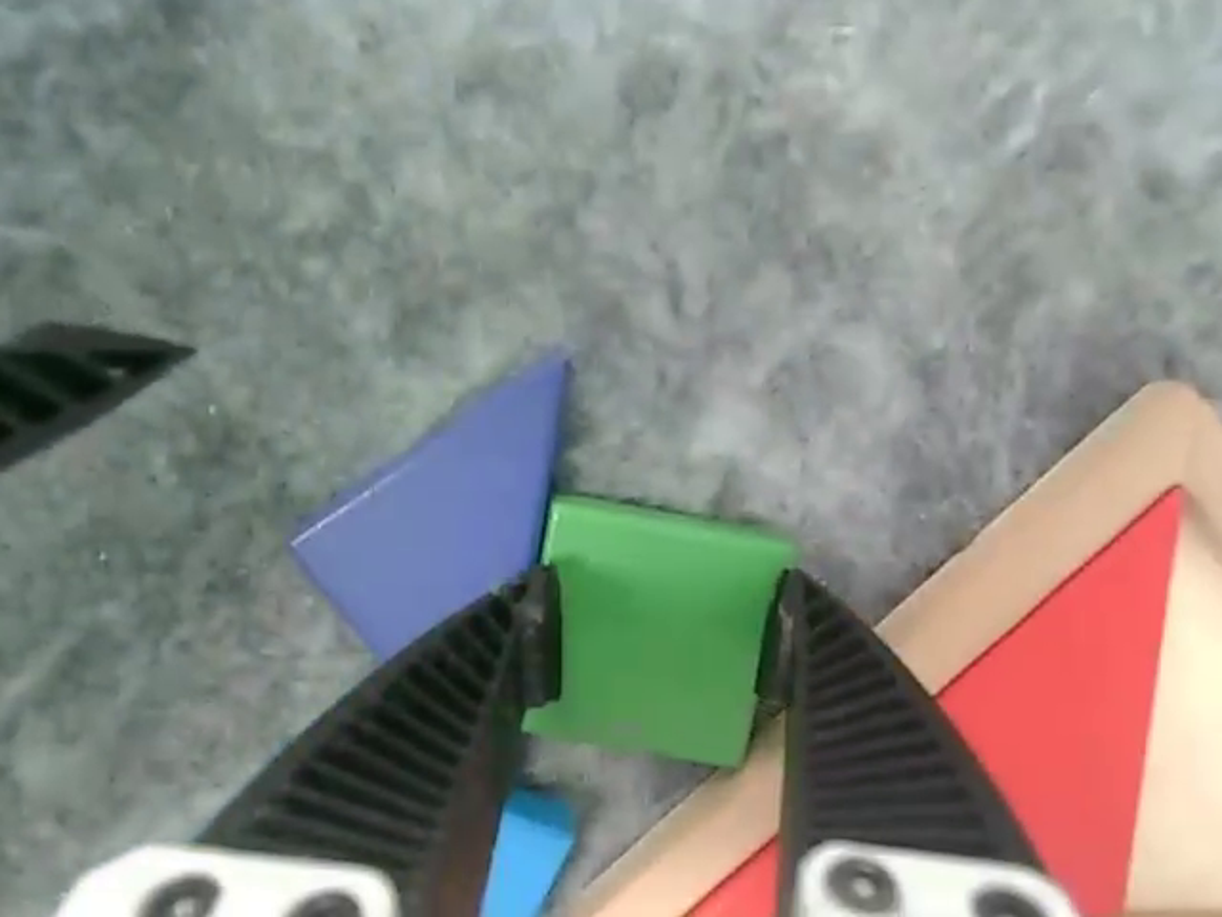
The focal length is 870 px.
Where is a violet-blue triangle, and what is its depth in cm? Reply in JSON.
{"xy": [449, 518], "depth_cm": 12.2}
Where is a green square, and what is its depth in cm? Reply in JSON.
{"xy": [659, 652], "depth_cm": 12.5}
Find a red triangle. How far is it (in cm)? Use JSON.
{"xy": [1041, 709], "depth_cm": 12.9}
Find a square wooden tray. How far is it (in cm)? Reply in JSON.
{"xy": [1070, 518], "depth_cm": 12.4}
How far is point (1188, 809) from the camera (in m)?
0.142
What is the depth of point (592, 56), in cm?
11.7
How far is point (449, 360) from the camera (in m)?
0.124
